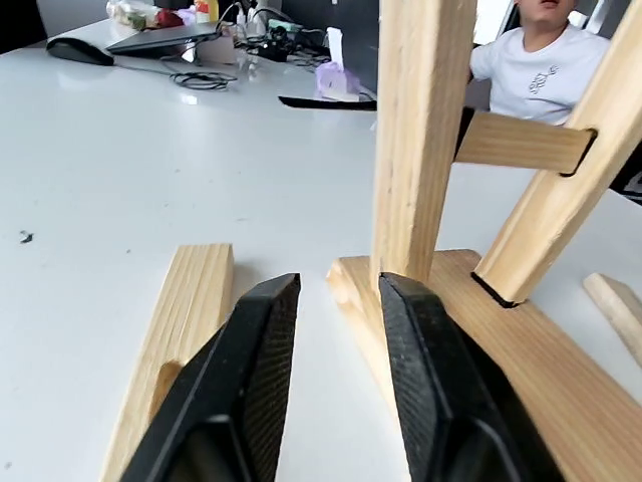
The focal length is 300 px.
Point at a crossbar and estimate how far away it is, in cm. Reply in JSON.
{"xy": [522, 141], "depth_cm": 15.6}
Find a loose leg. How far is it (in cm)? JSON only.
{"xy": [181, 331], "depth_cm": 15.2}
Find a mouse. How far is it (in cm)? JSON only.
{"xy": [74, 49], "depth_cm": 53.3}
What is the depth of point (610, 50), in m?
0.152
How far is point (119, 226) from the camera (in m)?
0.228
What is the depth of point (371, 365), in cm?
17.5
